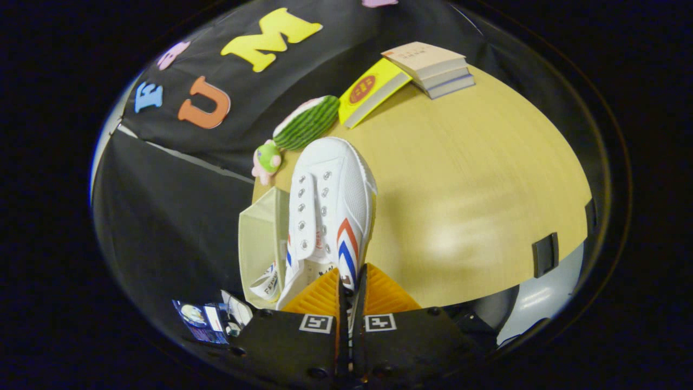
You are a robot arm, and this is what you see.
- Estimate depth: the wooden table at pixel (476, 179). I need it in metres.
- 0.269 metres
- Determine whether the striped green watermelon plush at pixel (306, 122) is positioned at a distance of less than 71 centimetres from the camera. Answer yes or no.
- yes
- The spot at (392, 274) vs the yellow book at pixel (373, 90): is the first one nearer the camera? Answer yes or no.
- yes
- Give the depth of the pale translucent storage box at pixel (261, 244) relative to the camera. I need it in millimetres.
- 436 millimetres
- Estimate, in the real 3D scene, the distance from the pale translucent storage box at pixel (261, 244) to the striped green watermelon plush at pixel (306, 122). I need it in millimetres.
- 450 millimetres
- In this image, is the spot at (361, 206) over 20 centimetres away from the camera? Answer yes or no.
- no
